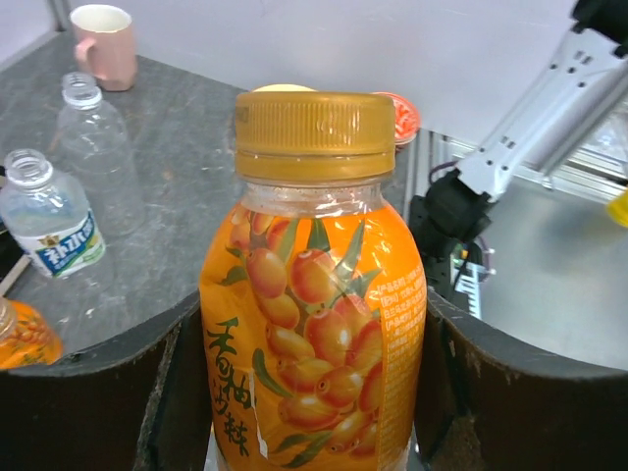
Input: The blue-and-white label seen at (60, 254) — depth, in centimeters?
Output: 36.0 centimeters
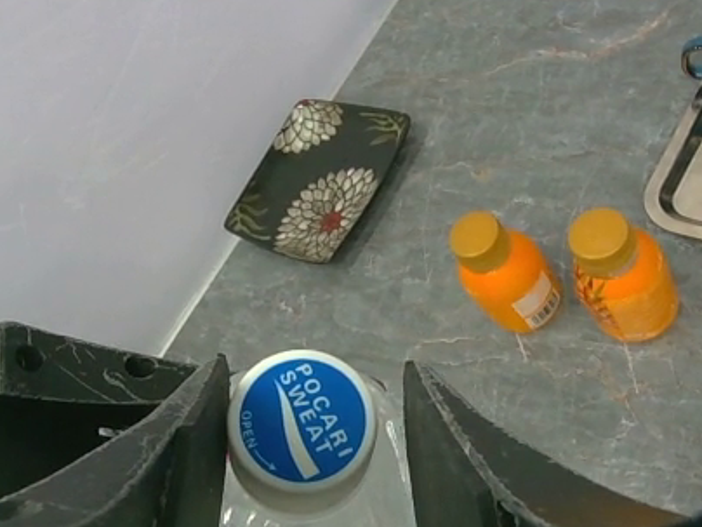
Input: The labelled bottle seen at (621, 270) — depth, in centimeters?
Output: 44.0 centimeters
